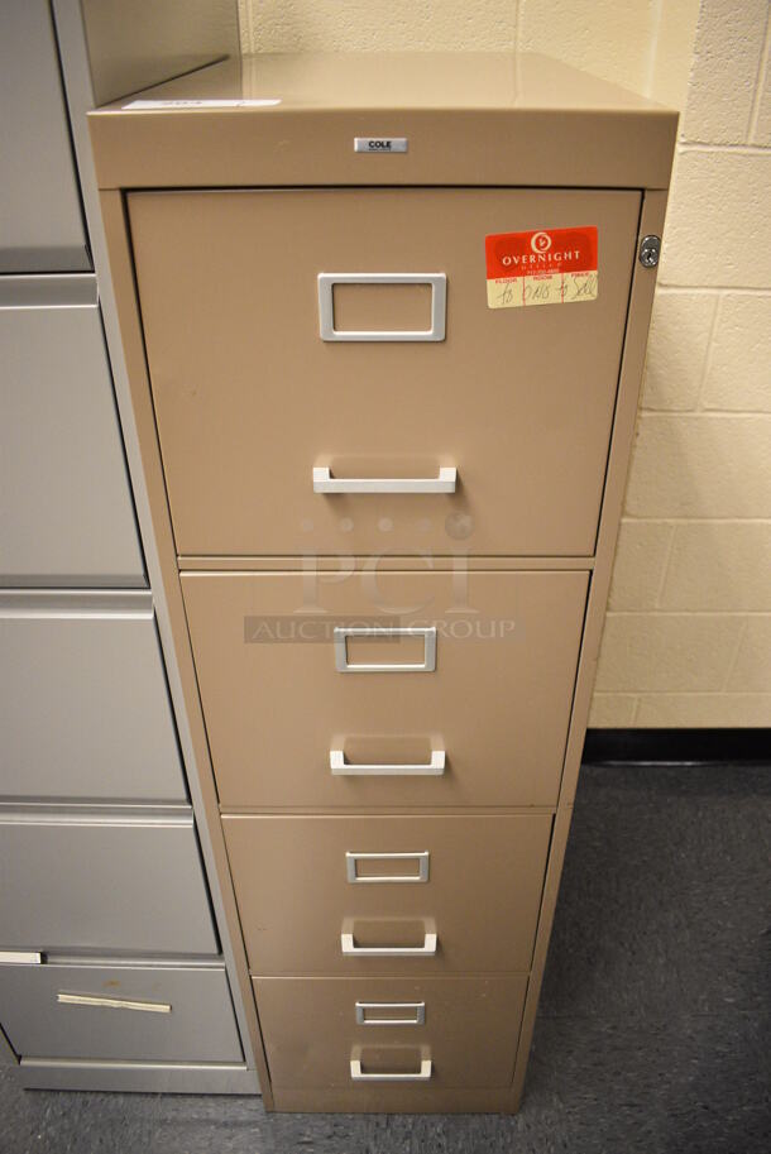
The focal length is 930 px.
The span of the tan metal filing cabinet located at (387, 523) along its longest direction is 118 centimetres.
